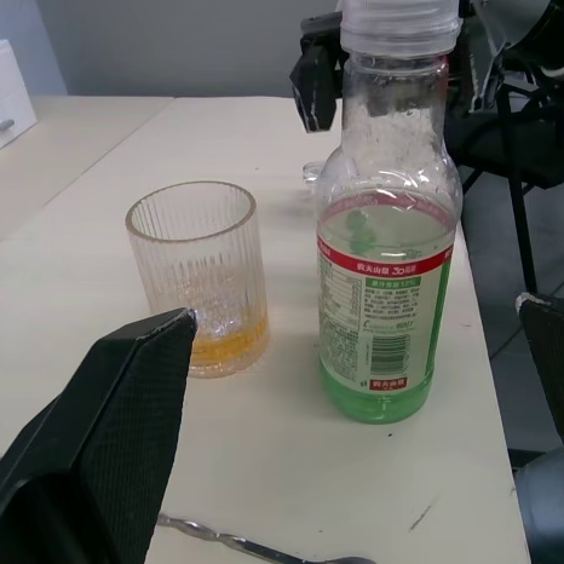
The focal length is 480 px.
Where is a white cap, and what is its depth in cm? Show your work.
Position in the image: (392, 19)
Edge pixels: (343, 20), (459, 20)
Apparent size = 459 - 343 = 116 px
Physical size: about 4.0 cm
Distance from the camera = focal length * physical size / apparent size = 480 * 4.0 / 116 = 16.6 cm
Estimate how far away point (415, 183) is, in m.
0.189
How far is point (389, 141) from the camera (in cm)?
18.4
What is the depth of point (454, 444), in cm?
24.4
